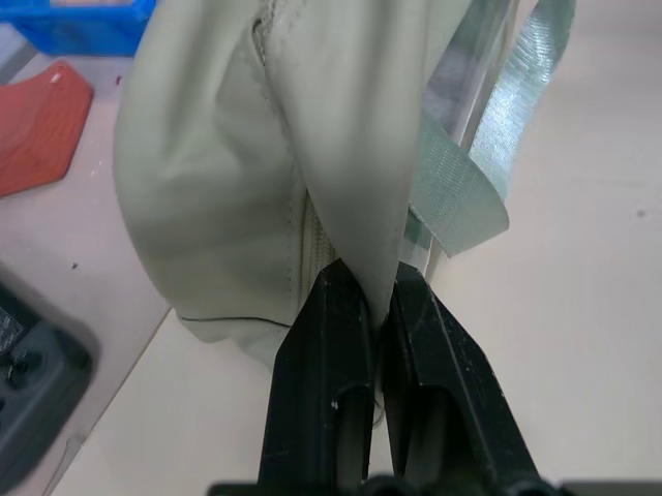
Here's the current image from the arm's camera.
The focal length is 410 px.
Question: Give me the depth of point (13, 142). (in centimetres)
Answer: 33.7 cm

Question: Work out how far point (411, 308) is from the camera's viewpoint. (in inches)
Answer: 2.7 in

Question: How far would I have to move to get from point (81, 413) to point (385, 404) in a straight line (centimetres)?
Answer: 24.5 cm

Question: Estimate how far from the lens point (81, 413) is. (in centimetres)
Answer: 24.3 cm

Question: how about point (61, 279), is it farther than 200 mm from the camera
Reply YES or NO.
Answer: YES

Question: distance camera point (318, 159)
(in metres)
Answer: 0.070 m

